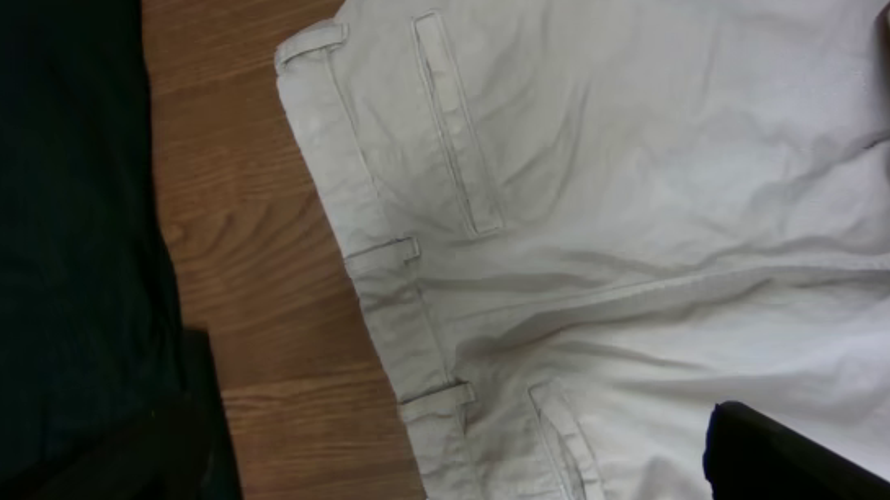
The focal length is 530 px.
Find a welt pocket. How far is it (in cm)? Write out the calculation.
Location: (467, 169)
Endpoints: (421, 16), (487, 232)
Apparent size = √((487 − 421)² + (232 − 16)²) = 226 px
Real size ≈ 14.7 cm
Depth = focal length × real size ÷ apparent size = 530 × 14.7 ÷ 226 = 34.5 cm
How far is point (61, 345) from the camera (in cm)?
36.8
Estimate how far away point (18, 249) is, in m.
0.369
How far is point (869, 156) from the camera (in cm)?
32.1
